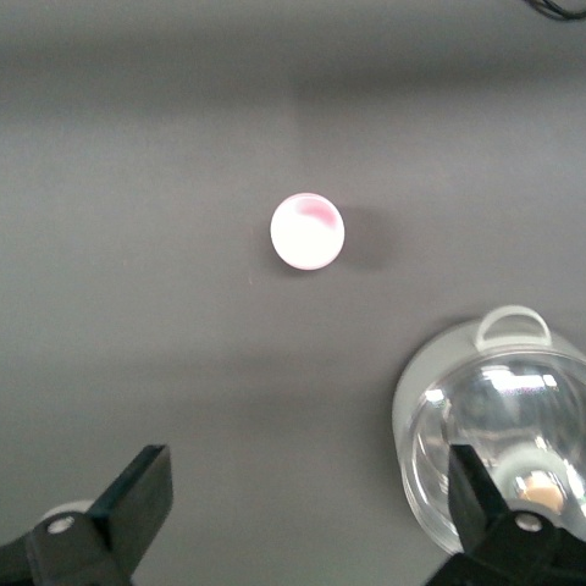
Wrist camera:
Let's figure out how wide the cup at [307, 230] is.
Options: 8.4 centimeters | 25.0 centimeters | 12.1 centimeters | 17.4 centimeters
8.4 centimeters
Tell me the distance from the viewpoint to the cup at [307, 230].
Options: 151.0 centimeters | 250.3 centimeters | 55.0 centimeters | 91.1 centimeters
55.0 centimeters
